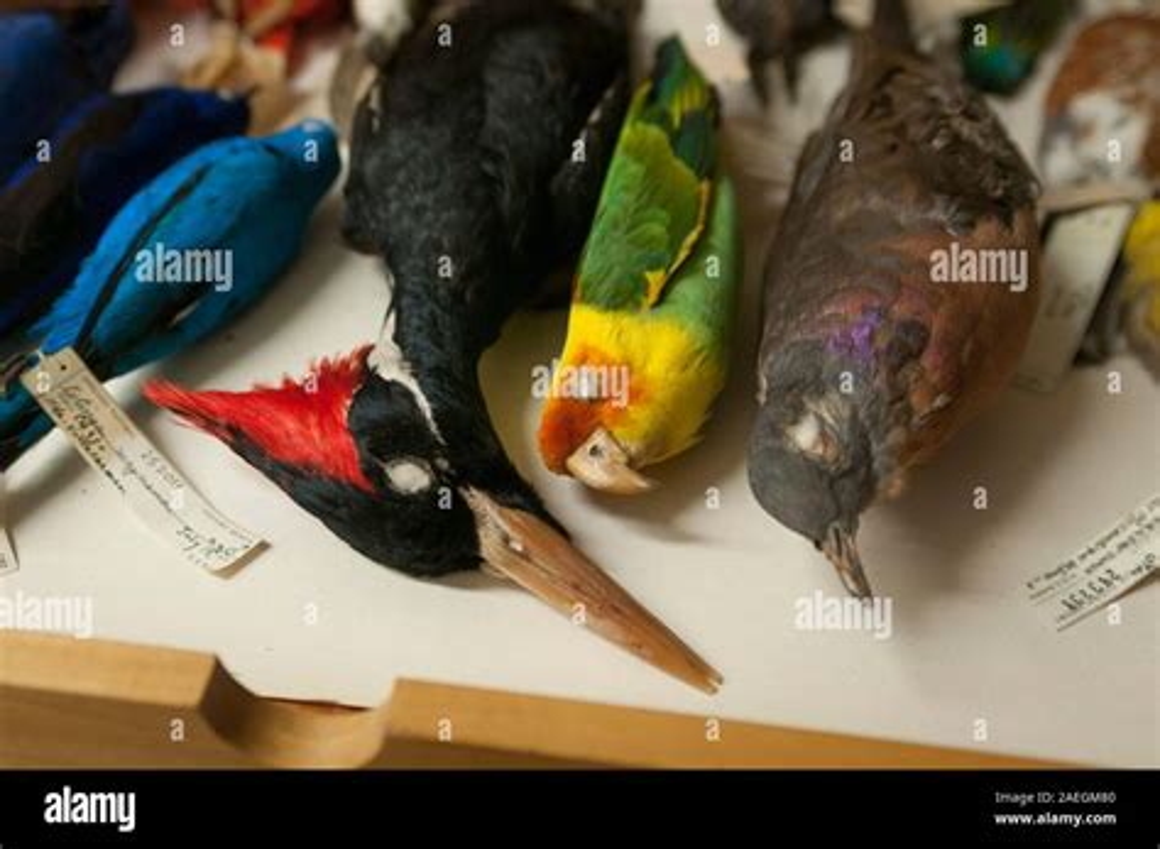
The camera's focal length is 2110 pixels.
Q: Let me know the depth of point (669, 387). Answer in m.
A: about 0.861 metres
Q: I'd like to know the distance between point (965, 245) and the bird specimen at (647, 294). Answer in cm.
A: about 13.2 centimetres
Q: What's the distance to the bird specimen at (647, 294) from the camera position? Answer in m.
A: about 0.882 metres
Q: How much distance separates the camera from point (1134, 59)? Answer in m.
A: about 0.987 metres
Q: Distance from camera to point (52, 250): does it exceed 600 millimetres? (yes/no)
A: yes
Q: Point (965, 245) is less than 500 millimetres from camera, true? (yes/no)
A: no
